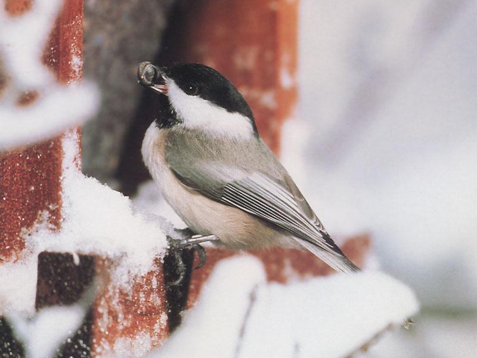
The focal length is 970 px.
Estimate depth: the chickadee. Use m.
0.40
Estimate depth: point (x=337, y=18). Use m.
0.40
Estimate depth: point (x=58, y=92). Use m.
0.35
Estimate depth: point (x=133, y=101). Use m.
0.49
